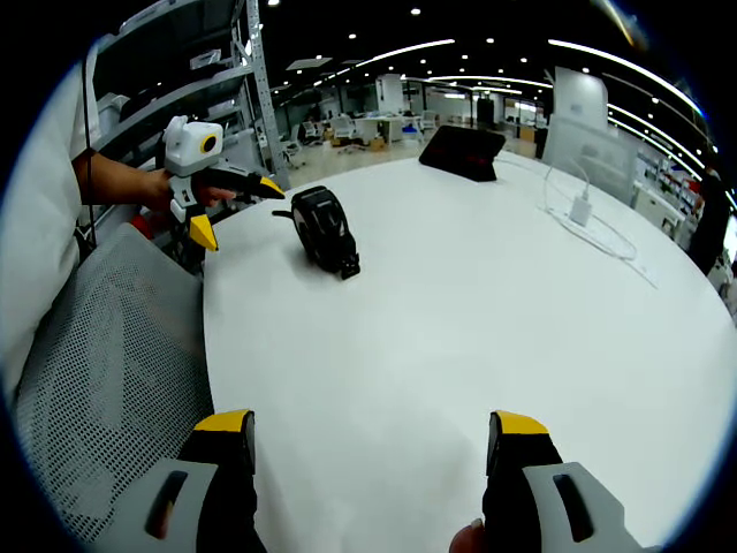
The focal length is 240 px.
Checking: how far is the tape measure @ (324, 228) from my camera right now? 24.1cm, roughly.
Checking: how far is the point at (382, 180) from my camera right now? 49.0cm, roughly.
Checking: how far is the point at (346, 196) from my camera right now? 44.0cm, roughly.
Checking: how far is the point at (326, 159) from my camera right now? 347.0cm, roughly.
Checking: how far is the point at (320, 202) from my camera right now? 23.7cm, roughly.
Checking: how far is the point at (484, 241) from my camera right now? 29.1cm, roughly.
